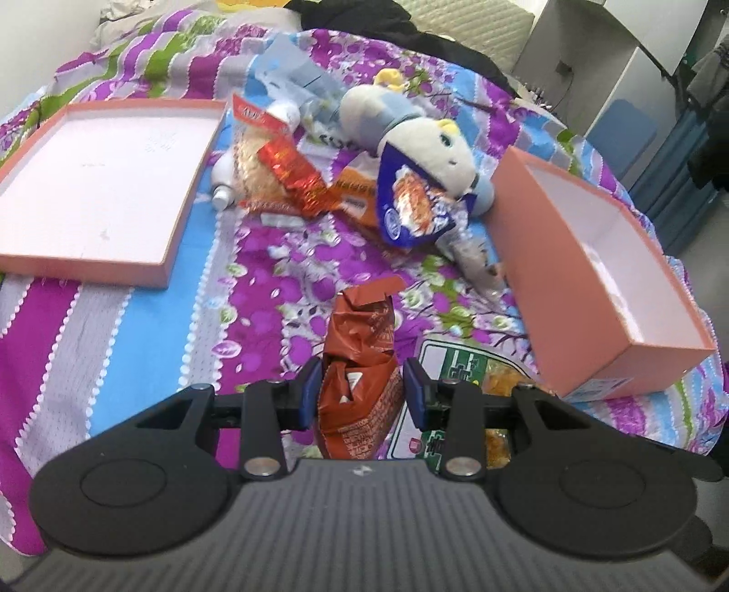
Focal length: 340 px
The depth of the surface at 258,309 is 274 mm.
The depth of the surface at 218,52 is 535 mm.
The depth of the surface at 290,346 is 264 mm.
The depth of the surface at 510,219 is 418 mm.
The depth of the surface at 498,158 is 685 mm.
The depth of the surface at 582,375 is 262 mm.
